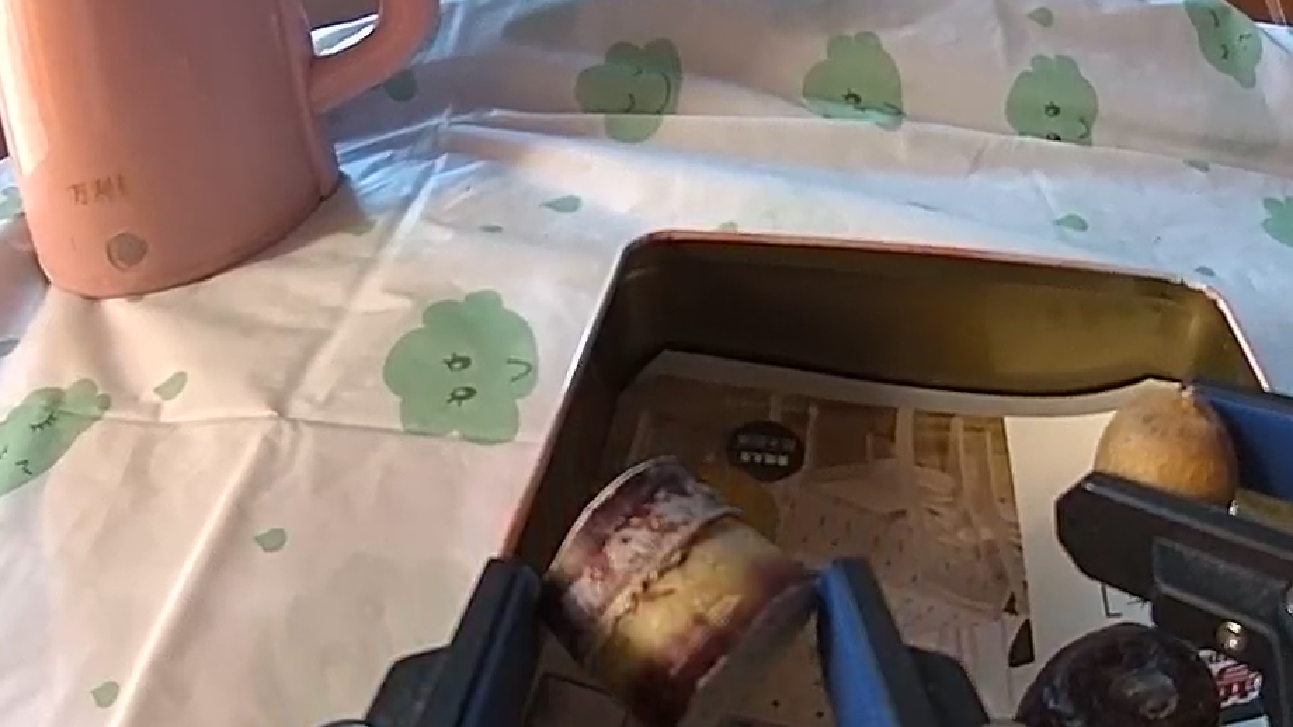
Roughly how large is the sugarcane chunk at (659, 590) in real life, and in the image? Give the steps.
Actual size: about 3.2 cm
Edges: (576, 519), (756, 672)
Apparent size = sqrt((756 - 576)^2 + (672 - 519)^2) = 236 px
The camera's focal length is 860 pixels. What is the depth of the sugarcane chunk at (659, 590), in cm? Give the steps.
Distance = focal length * actual size / apparent size = 860 * 3.2 / 236 = 11.7 cm
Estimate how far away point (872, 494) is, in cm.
19.5
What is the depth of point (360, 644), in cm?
16.4
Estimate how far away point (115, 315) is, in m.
0.268
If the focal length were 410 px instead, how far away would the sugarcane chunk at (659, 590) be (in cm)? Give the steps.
Distance = focal length * actual size / apparent size = 410 * 3.2 / 236 = 5.6 cm
